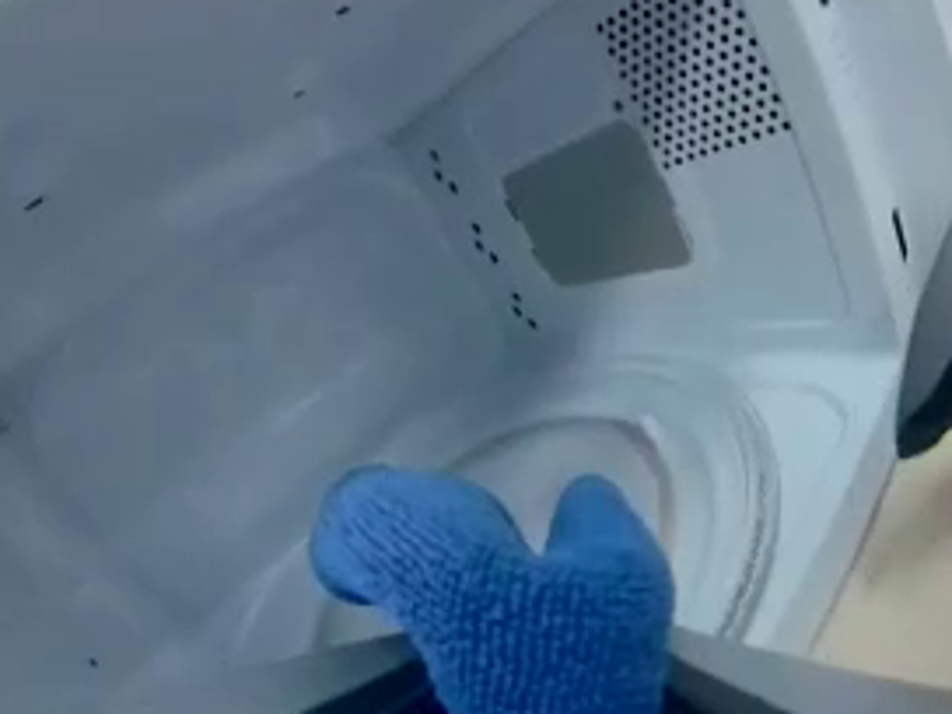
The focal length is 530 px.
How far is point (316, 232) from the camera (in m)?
0.311
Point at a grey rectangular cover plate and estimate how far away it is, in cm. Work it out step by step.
Position in the image: (596, 204)
Edges: (563, 148), (625, 273)
Size in the image = sqrt((625 - 563)^2 + (273 - 148)^2) = 140 px
Physical size ≈ 6.9 cm
Distance from the camera = focal length * physical size / size in the image = 530 * 6.9 / 140 = 26.1 cm
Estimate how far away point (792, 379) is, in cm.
21.2
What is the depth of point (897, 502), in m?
0.192
